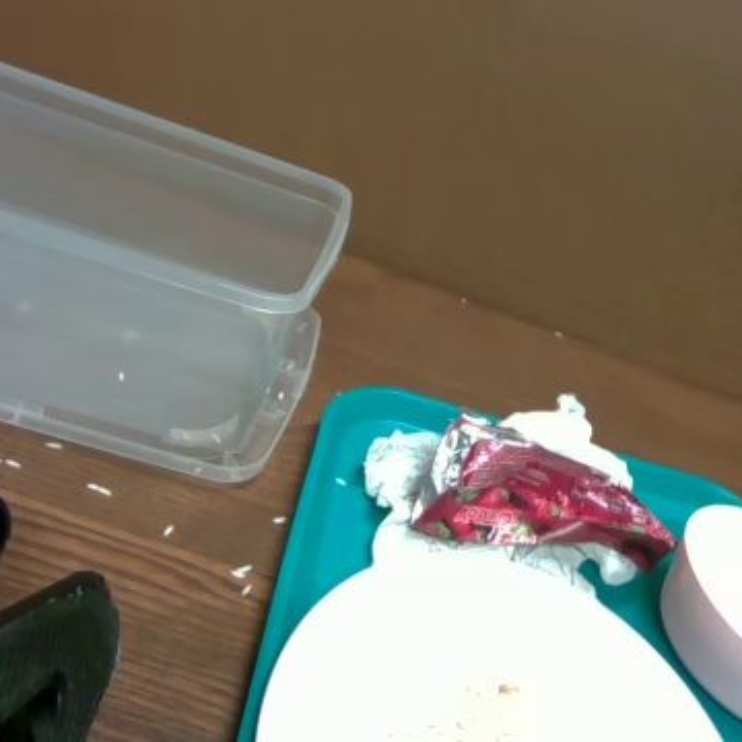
The separation between the fingertips and the teal tray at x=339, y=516 measures 0.244 m.
In the gripper's forward direction, the gap from the tips to the smooth off-white bowl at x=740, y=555 measures 0.190 m.
In this image, the smooth off-white bowl sits on the gripper's right.
